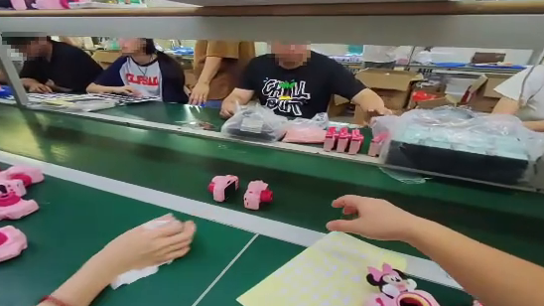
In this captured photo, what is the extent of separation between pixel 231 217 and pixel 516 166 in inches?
28.25

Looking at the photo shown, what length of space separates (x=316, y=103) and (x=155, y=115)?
102.3 cm

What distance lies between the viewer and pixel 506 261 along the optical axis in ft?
0.845

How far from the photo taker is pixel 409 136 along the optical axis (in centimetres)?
86.4

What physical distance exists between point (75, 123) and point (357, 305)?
1595mm

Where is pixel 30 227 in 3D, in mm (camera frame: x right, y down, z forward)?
(-470, 193, 600)

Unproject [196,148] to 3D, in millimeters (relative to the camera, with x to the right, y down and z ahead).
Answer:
(-277, -20, 1153)

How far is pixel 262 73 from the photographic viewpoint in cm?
158.5

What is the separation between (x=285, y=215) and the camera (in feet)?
4.958

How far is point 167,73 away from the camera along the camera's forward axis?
6.208ft

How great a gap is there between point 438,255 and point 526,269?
0.259ft

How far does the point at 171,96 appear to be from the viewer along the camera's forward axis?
1904mm

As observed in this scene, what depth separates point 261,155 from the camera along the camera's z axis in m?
1.036

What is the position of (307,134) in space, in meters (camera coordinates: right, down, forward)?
(0.121, -0.083, 1.057)

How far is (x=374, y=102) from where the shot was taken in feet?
4.406

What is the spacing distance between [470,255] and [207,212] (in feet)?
1.525

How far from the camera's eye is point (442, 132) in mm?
863
